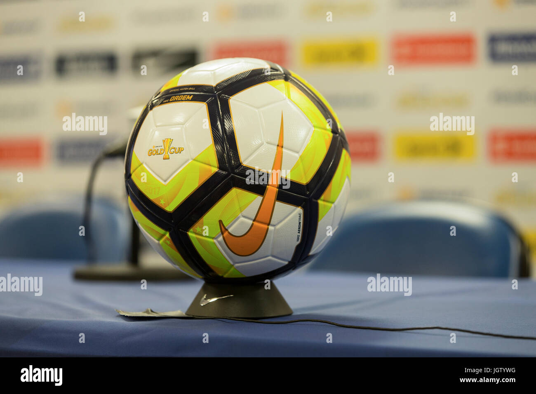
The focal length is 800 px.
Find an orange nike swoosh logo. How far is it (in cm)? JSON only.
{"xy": [262, 214], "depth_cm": 77.1}
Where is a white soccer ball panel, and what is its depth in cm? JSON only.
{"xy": [219, 70], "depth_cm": 81.1}
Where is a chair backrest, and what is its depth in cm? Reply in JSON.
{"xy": [426, 242], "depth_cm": 142.6}
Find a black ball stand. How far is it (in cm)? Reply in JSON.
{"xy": [238, 301], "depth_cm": 81.9}
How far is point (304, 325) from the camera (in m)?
0.77
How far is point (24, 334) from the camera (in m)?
0.79
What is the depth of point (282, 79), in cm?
81.6
